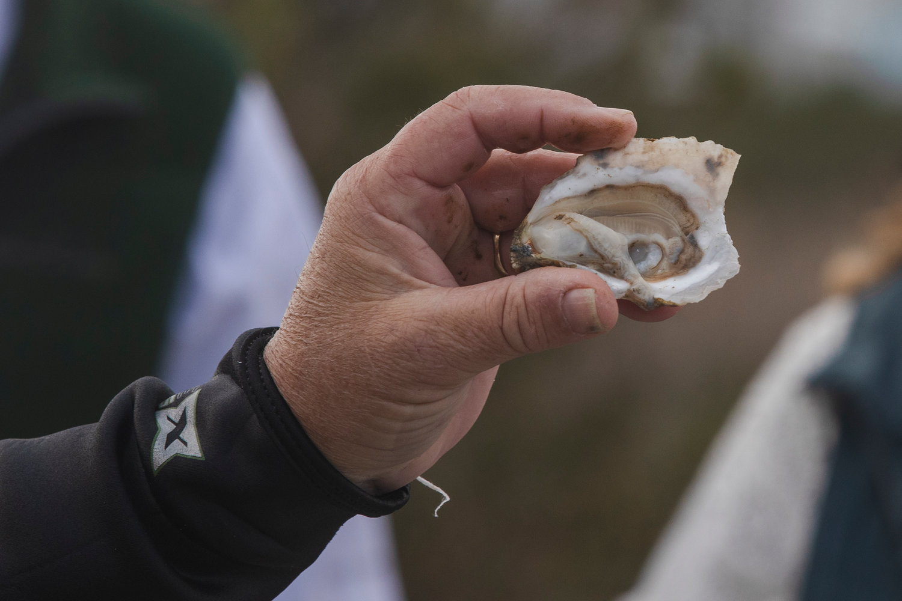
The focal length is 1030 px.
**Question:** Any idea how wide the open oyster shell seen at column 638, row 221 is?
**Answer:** Roughly 5.7 centimeters

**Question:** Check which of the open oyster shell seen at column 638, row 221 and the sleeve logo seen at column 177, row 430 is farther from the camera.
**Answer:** The open oyster shell

